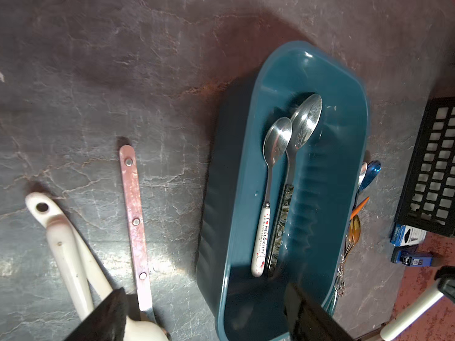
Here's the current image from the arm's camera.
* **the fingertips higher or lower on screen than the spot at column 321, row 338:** higher
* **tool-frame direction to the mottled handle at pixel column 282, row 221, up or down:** down
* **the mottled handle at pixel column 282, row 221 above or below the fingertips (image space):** above
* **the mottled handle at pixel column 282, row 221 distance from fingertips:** 0.186 metres
